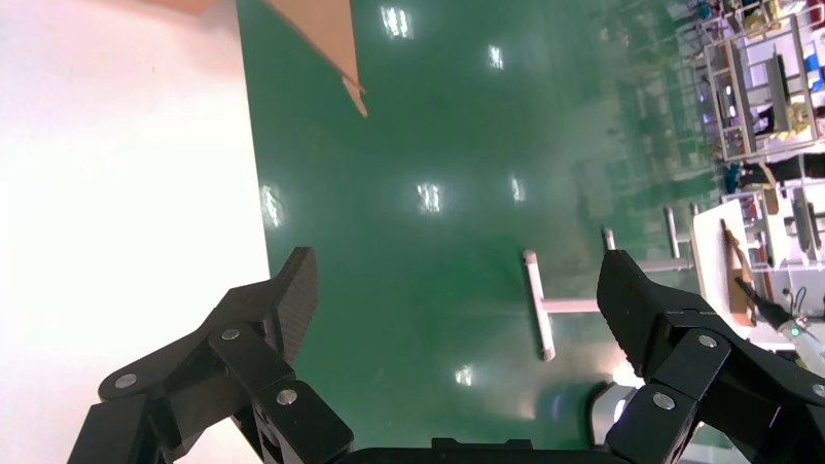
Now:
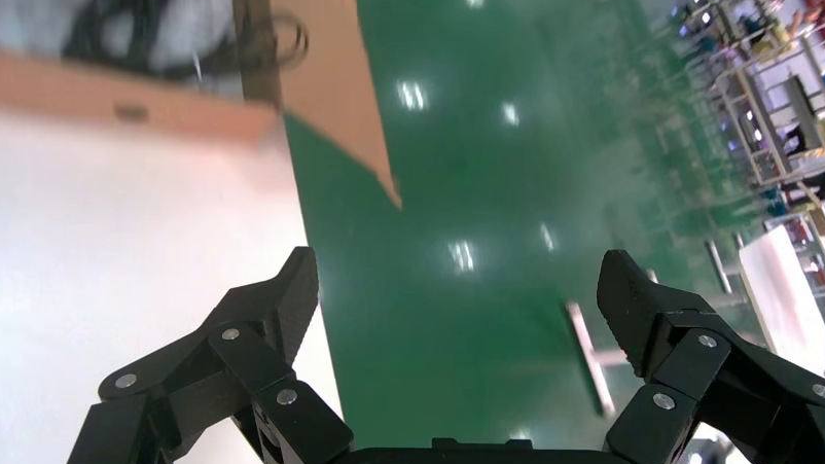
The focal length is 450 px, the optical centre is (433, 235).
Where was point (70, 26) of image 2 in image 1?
out of view
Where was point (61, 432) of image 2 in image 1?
out of view
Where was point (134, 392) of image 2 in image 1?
on the gripper
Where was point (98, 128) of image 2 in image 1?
out of view
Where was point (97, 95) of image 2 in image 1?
out of view
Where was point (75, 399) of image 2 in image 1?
out of view
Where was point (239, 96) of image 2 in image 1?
out of view
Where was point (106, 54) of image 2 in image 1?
out of view
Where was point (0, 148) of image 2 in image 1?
out of view
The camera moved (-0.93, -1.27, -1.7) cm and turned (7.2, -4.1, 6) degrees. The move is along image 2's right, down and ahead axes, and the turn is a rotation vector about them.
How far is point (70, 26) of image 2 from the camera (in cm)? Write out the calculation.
Same point in image 1: out of view, so can't triangulate
Depth by eye ≈ 28.7 cm
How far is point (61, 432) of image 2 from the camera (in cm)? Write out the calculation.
Same point in image 1: out of view, so can't triangulate
Depth by eye ≈ 23.8 cm
